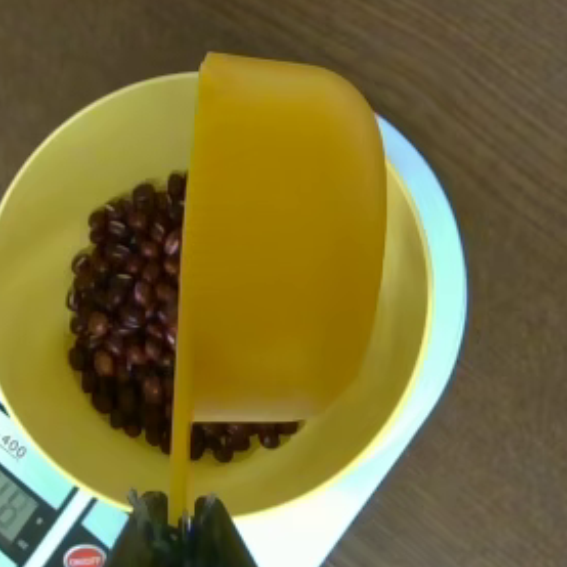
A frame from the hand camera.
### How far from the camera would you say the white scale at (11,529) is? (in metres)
The white scale at (11,529) sits 0.235 m from the camera.

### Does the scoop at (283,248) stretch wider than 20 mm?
yes

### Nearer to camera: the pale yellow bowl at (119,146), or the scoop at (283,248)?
Comparing the pale yellow bowl at (119,146) with the scoop at (283,248), the nearer to the camera is the scoop.

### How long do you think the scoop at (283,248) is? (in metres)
The overall length of the scoop at (283,248) works out to 0.062 m.

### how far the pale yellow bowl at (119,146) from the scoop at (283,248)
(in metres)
Between the pale yellow bowl at (119,146) and the scoop at (283,248), the distance is 0.113 m.

